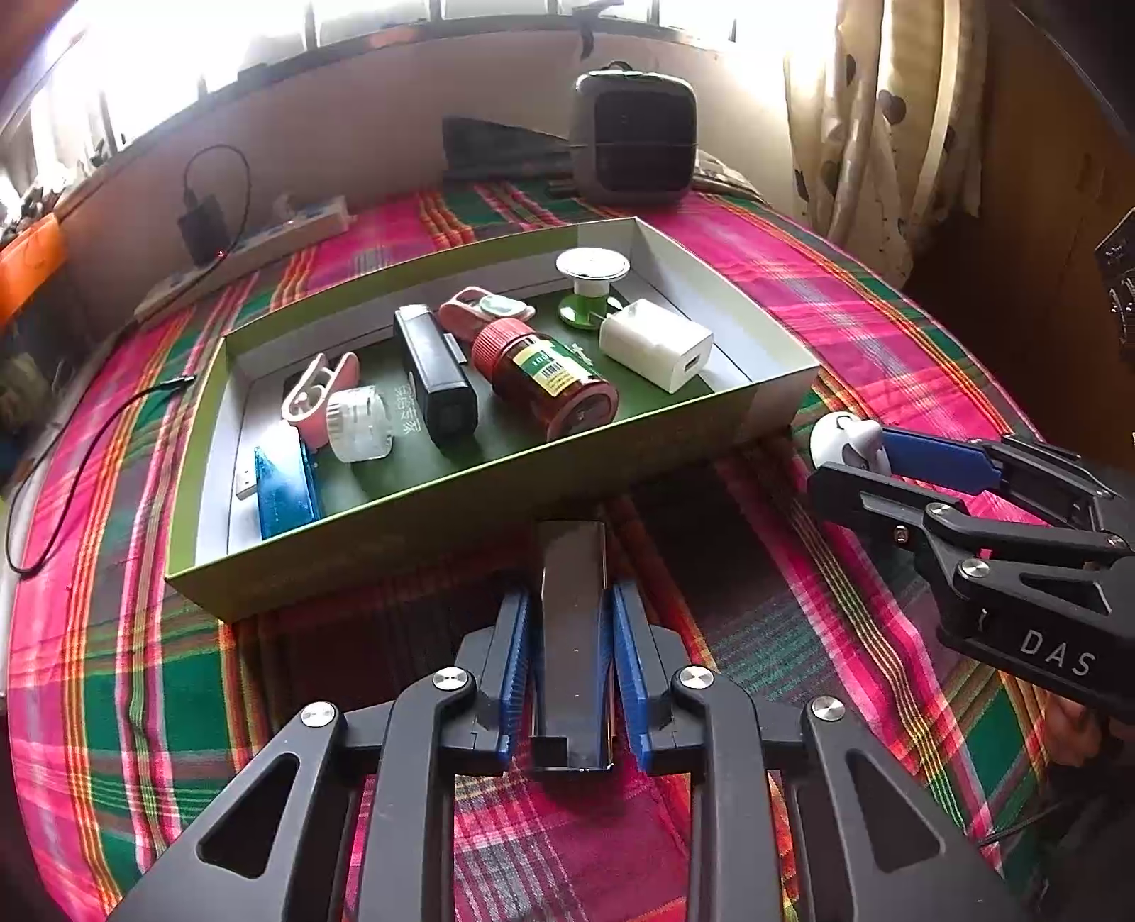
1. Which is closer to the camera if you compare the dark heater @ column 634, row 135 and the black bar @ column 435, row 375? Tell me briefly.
The nearer one is the black bar.
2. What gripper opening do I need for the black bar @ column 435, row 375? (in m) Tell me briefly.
I'd say 0.018 m.
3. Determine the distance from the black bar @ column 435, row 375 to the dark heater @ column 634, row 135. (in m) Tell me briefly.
Roughly 0.310 m.
